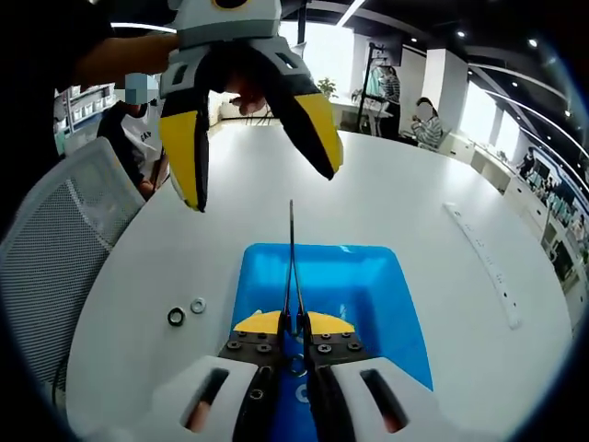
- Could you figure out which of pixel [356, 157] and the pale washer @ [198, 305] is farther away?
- Pixel [356, 157]
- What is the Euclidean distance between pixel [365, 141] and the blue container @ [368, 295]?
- Roughly 56.9 cm
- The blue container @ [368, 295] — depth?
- Roughly 16.5 cm
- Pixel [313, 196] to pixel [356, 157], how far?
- Roughly 23.7 cm
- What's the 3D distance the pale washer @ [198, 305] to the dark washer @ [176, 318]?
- Roughly 2.6 cm
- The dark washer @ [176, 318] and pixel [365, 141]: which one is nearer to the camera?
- The dark washer @ [176, 318]
